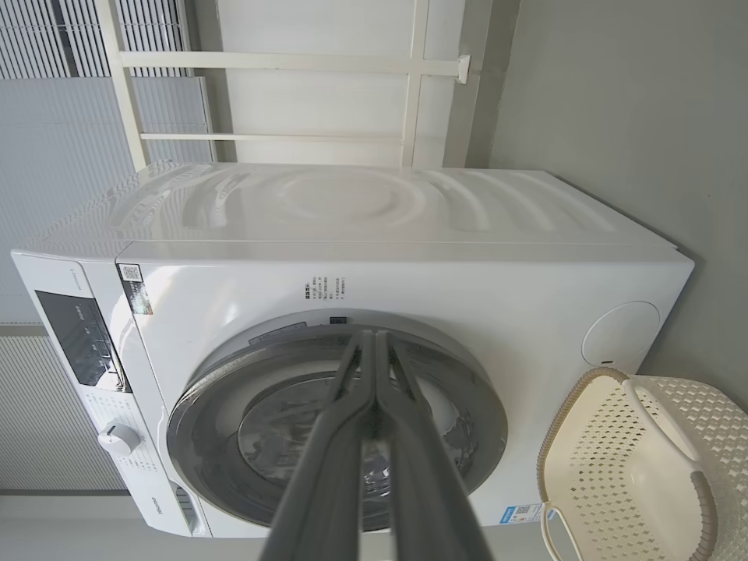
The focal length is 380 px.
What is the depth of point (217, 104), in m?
1.059
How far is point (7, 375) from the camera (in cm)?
146.3
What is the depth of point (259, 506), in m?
0.571
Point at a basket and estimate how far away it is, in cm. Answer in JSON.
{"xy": [670, 481], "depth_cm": 51.1}
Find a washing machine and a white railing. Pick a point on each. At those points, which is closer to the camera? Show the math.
Washing machine: at (209, 281), depth ≈ 40.8 cm
White railing: at (411, 65), depth ≈ 99.0 cm
Depths: 40.8 < 99.0
Closer to the camera: washing machine
